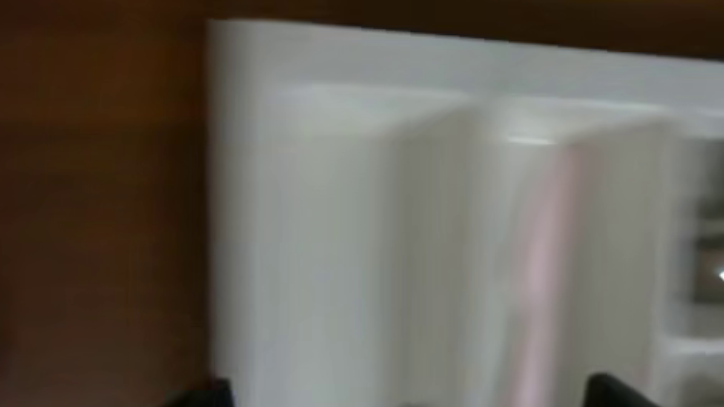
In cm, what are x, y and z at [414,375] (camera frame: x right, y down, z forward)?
(2.5, 8.3, 23.5)

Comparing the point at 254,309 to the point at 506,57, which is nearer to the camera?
the point at 506,57

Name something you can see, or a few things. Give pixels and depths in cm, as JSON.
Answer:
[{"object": "container", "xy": [381, 56], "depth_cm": 18.4}, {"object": "pale knife", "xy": [541, 301], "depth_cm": 23.7}]

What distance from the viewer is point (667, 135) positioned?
0.204 metres

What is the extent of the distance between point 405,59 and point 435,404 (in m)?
0.160

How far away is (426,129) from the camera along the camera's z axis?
224 millimetres

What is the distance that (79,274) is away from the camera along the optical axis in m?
0.228

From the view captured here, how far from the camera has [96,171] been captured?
0.742 feet

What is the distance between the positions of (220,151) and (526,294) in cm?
15.7

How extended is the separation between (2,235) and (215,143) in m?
0.097

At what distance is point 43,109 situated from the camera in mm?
224

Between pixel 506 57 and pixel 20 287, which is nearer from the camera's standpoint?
pixel 506 57

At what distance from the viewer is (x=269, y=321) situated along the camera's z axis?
0.759ft

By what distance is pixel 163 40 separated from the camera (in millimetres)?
224

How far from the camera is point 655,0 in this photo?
233mm

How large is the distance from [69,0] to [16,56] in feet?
0.104

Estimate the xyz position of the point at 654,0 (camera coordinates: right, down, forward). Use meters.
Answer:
(0.142, -0.099, 0.233)
